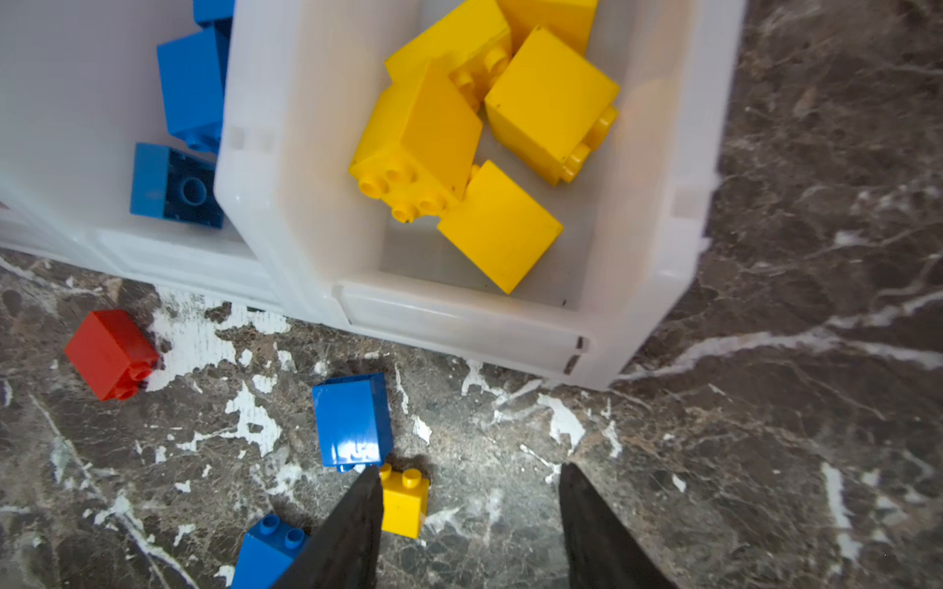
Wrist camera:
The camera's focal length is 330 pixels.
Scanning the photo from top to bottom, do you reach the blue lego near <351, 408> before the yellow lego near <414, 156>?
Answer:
no
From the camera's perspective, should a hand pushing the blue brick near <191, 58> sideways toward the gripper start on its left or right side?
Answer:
left
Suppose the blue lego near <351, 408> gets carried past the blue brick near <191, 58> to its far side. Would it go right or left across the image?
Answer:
left
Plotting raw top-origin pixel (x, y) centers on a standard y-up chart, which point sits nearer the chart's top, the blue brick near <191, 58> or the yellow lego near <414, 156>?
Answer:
the yellow lego
